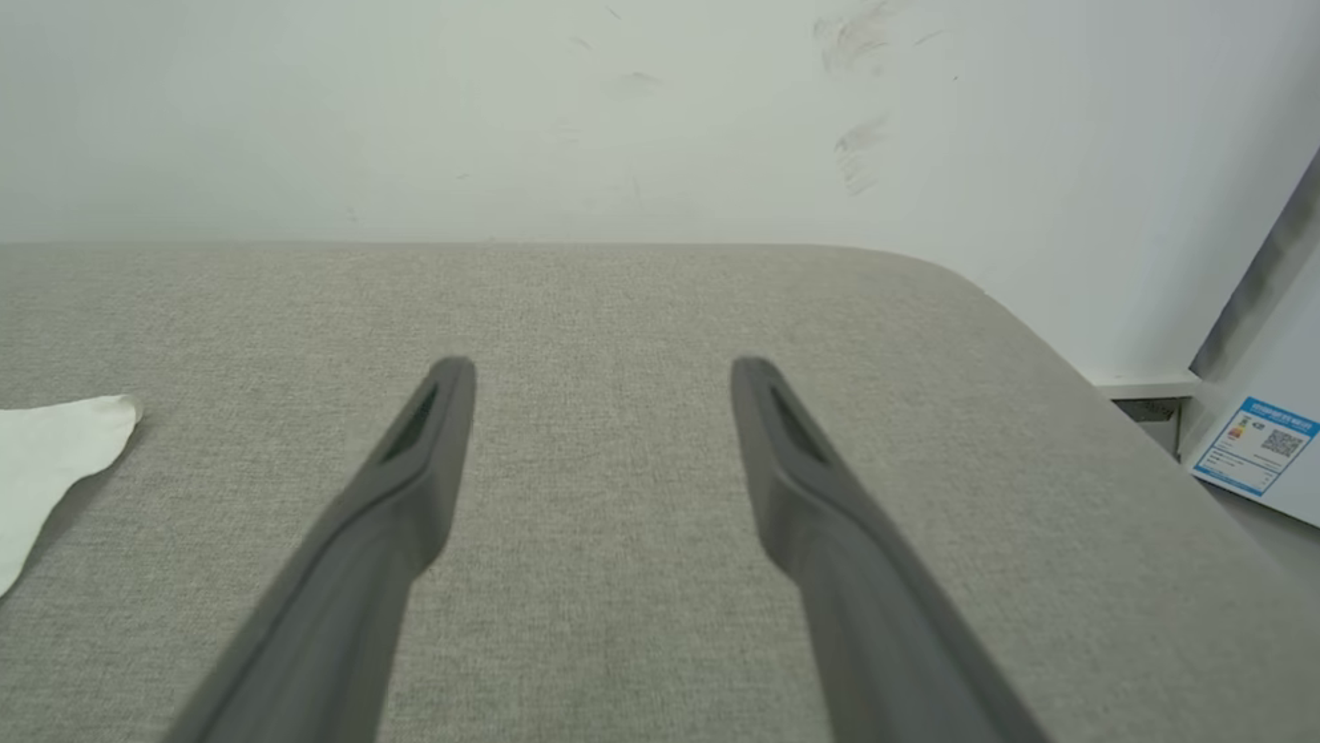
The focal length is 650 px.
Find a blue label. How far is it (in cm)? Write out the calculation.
Position in the image: (1266, 444)
Edge pixels: (1227, 422), (1283, 469)
Size in the image = sqrt((1283 - 1227)^2 + (469 - 422)^2) = 73 px
Physical size: about 8.0 cm
Distance = focal length * physical size / size in the image = 650 * 8.0 / 73 = 71.2 cm
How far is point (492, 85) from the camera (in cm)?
55.8
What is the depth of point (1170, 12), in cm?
56.5
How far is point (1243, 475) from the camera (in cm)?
68.7
